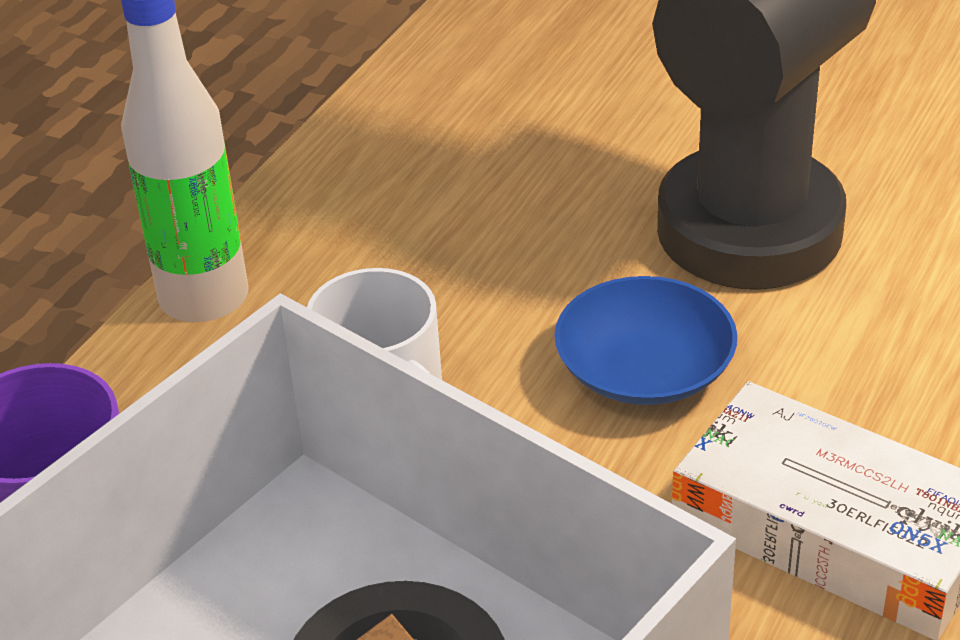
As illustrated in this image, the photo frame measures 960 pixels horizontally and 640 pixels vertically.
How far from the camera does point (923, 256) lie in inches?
46.77

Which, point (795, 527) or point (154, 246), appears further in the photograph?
point (154, 246)

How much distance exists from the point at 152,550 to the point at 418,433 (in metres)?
0.162

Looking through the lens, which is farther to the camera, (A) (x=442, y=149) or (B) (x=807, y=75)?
(A) (x=442, y=149)

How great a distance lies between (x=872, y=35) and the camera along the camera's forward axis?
1389 mm

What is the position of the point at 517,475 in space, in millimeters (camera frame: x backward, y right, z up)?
(-932, 19, -80)

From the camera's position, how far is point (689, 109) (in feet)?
4.349

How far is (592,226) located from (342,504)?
29.7 centimetres

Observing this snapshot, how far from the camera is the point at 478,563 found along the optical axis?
1.001 meters

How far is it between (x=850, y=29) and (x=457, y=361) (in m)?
0.315

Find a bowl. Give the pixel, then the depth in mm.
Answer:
(645,339), 1133 mm

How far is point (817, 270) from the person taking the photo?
3.845ft

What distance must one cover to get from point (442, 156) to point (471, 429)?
399 millimetres

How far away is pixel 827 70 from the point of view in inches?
53.38

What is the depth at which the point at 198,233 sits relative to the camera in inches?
44.27

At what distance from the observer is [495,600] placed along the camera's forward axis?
3.218 ft

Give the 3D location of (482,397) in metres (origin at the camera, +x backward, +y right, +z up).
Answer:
(-1.106, 0.002, -0.047)

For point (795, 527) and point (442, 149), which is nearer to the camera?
point (795, 527)
